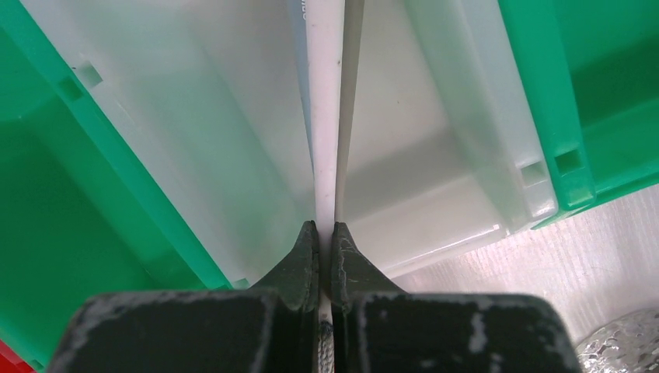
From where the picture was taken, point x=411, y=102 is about 6.7 inches away.
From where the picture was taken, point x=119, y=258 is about 8.4 inches away.
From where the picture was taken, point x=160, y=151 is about 4.4 inches away.
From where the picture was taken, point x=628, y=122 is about 6.1 inches away.
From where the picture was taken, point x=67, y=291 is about 7.0 inches away.
